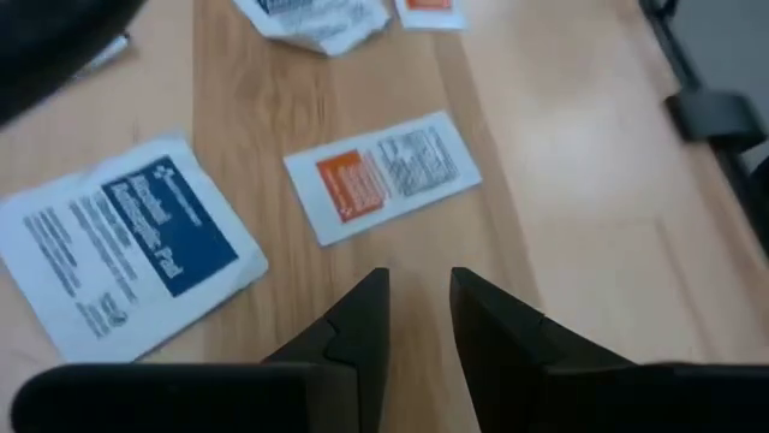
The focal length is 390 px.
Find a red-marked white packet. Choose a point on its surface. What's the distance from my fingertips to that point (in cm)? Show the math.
Where the fingertips would meet: at (423, 288), depth ≈ 11.0 cm
Red-marked white packet: at (367, 178), depth ≈ 12.8 cm
Forward = object depth - fingertip depth = 12.8 - 11.0 = 1.8 cm
Right of the fingertips ≈ -1.7 cm
Down from the fingertips ≈ -3.3 cm
Straight-line distance = sqrt(forward^2 + right^2 + down^2) = sqrt(1.8^2 + (-1.7)^2 + (-3.3)^2) = 4.1 cm
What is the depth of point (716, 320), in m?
0.150
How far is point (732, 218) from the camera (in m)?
0.177
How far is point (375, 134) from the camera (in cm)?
13.6
